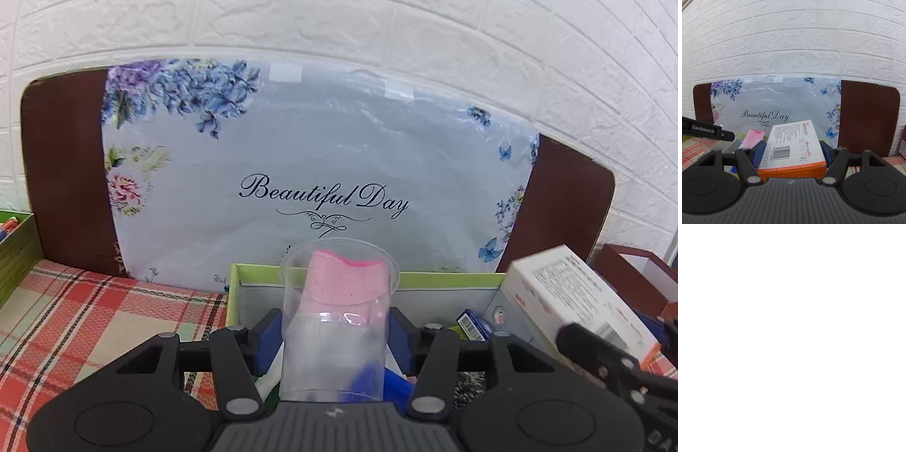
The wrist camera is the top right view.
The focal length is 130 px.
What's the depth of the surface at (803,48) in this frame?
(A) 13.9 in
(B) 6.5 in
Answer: A
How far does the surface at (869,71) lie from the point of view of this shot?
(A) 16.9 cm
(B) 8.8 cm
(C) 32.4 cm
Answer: C
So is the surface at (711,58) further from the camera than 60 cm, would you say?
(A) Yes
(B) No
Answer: B
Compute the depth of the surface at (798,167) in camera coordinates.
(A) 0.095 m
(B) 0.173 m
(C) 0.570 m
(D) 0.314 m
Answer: A
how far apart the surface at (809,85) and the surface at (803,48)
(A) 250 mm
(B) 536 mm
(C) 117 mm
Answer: C
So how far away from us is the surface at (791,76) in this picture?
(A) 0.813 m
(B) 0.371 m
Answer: B
